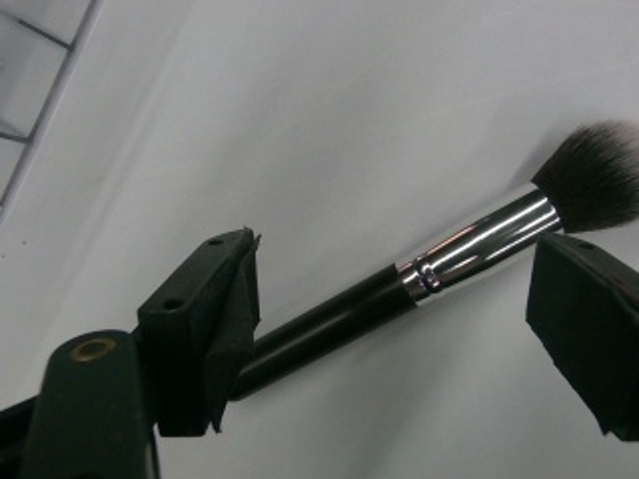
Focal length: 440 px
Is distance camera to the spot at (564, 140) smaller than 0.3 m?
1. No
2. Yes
2.
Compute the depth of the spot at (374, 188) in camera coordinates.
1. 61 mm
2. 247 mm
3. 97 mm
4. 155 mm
4.
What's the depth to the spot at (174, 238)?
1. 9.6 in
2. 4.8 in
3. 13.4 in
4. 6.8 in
4.
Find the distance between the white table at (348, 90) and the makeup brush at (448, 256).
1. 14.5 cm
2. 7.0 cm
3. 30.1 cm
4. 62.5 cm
2.
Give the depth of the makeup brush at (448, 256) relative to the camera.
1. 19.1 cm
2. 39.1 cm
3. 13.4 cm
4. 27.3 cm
3.
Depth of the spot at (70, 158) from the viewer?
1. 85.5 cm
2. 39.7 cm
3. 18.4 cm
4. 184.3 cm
3.
